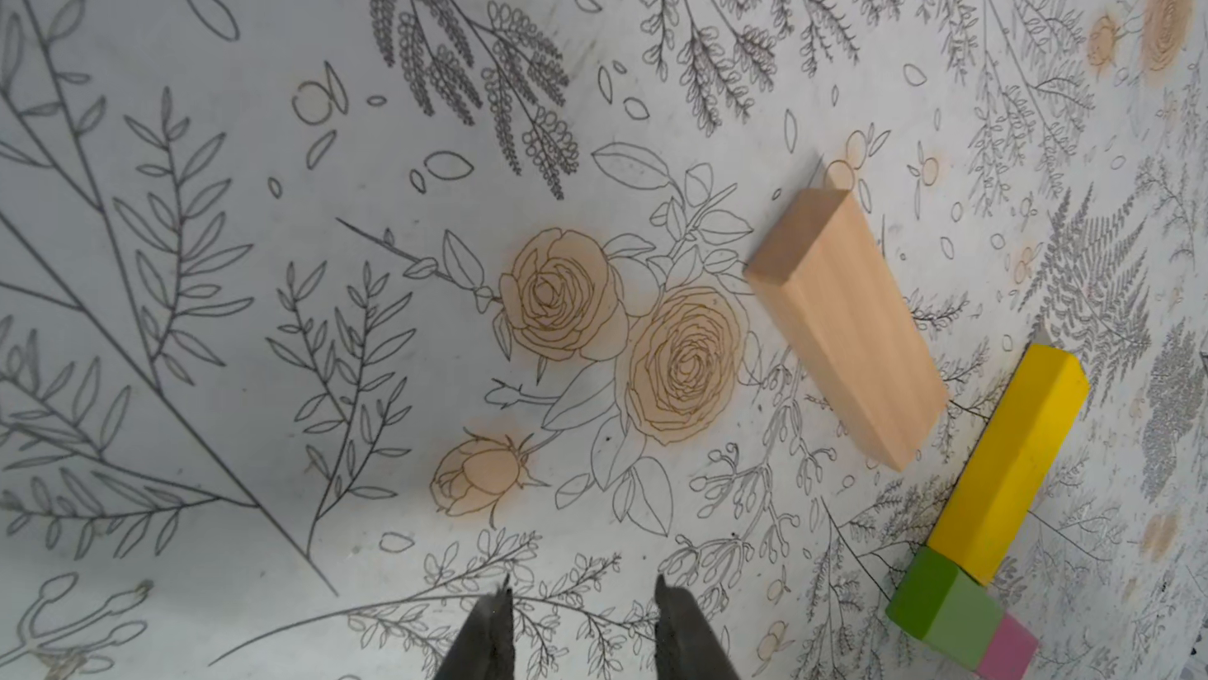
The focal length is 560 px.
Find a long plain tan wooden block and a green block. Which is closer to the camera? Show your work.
Long plain tan wooden block: at (816, 272), depth ≈ 13.6 cm
Green block: at (942, 610), depth ≈ 20.9 cm
Compare the depths: 13.6 < 20.9
Closer to the camera: long plain tan wooden block
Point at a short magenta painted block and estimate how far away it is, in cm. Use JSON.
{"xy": [1014, 644], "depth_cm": 25.3}
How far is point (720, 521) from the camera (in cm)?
16.0
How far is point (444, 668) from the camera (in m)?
0.075
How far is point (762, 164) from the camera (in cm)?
13.9
